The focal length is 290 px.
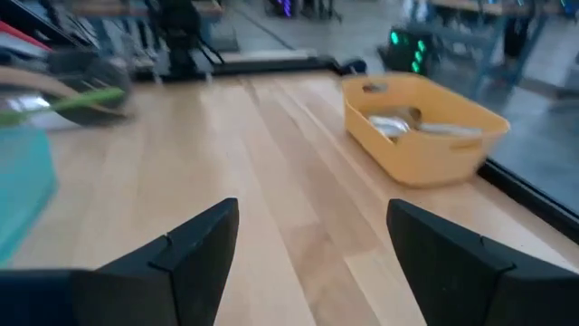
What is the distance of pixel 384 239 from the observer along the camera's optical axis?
295mm

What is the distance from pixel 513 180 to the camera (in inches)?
13.99

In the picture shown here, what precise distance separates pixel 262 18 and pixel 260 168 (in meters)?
5.954

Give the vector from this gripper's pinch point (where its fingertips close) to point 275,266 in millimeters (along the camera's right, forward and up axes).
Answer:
(-21, 154, -76)

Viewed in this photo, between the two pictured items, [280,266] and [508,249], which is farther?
[280,266]

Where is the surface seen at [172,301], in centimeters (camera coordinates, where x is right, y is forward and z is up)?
(-2.3, 5.9, -2.8)

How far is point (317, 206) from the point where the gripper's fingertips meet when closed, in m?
0.224

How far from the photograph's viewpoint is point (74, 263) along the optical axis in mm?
255

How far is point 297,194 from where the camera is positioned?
0.346 meters

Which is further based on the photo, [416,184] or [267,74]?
[267,74]

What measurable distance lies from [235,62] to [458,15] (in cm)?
348.9

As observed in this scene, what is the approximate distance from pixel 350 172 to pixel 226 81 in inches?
15.69

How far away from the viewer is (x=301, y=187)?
0.356 metres

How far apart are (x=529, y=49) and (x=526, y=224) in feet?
11.771

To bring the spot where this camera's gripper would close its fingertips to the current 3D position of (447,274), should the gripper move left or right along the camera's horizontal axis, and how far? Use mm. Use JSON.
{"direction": "right", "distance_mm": 29}

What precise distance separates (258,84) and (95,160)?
362 millimetres

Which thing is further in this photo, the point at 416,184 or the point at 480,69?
the point at 480,69

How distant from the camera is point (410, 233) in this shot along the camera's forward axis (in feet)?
0.293

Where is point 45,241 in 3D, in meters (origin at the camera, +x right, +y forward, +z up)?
(-0.228, 0.273, -0.075)

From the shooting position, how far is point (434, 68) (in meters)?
3.703

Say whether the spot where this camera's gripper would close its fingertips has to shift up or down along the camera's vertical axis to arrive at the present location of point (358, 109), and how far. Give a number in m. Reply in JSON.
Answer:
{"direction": "up", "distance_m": 0.105}

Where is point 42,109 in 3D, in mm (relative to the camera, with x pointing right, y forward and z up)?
(-363, 429, 78)

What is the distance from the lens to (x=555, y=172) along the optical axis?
1.907m

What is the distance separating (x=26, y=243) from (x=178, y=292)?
30.8cm

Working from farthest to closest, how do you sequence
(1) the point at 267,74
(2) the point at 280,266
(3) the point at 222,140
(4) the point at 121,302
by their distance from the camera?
1. (1) the point at 267,74
2. (3) the point at 222,140
3. (2) the point at 280,266
4. (4) the point at 121,302

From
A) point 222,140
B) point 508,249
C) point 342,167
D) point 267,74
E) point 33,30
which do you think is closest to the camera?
point 508,249

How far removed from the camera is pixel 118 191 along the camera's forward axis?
33.7cm
